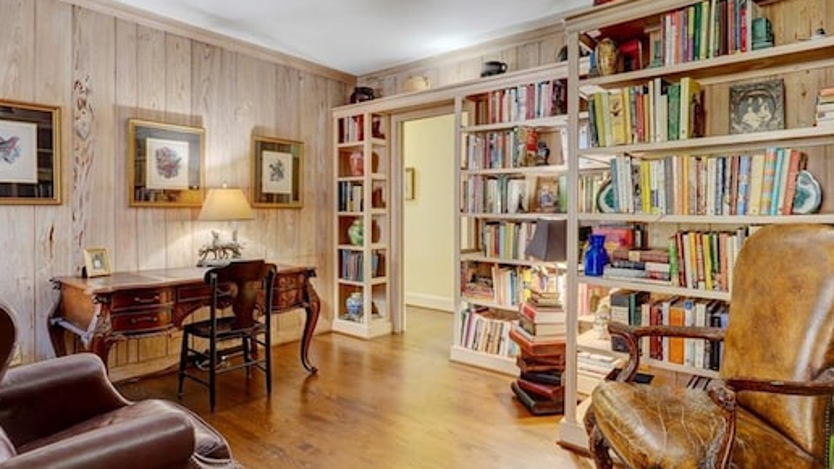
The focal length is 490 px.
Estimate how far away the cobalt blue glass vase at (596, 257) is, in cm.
249.4
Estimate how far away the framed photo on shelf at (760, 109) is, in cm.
214.6
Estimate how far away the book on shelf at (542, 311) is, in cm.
307.2
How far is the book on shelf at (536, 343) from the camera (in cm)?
300.6
